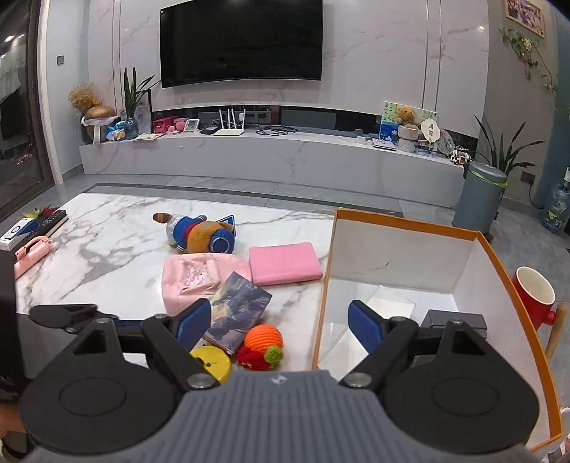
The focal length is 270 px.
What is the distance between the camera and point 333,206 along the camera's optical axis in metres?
1.503

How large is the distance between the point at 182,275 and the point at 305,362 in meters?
0.190

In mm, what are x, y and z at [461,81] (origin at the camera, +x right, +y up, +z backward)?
(1221, 1075, -1264)

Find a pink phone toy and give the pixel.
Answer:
(30, 255)

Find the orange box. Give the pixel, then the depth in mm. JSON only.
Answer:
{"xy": [392, 261], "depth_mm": 356}

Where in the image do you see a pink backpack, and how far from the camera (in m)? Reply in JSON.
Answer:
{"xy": [194, 276], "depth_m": 0.338}

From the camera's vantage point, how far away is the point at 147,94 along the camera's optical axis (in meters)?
1.806

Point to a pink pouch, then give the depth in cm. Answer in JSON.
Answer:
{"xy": [284, 263], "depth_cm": 39.3}

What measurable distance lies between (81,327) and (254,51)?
1.811m

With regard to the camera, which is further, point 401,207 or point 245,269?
point 401,207

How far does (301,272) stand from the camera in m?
0.382

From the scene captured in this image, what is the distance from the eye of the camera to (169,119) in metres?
1.898

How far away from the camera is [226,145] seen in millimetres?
1696

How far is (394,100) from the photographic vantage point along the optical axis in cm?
149.8

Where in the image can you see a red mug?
(532,295)

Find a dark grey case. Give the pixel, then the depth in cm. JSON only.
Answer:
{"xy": [438, 317], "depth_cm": 23.2}

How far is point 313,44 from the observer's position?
4.374 ft

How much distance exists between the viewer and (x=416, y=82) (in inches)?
54.32

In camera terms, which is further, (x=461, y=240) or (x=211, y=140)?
(x=211, y=140)

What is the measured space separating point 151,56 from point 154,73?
0.162 meters

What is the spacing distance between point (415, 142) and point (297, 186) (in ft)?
2.779

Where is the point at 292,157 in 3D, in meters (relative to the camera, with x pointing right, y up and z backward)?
(0.067, 0.525, -1.642)

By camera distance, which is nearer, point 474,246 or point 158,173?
point 474,246
